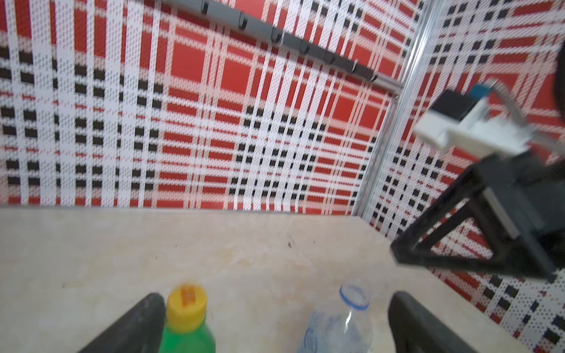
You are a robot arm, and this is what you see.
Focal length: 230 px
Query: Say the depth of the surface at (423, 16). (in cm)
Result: The depth is 74.0 centimetres.
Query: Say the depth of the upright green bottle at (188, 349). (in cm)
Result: The depth is 18.2 centimetres.
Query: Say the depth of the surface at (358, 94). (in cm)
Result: The depth is 75.4 centimetres.
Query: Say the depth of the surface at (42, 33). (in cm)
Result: The depth is 41.2 centimetres.
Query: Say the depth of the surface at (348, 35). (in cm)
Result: The depth is 66.1 centimetres.
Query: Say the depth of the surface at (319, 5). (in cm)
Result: The depth is 59.7 centimetres.
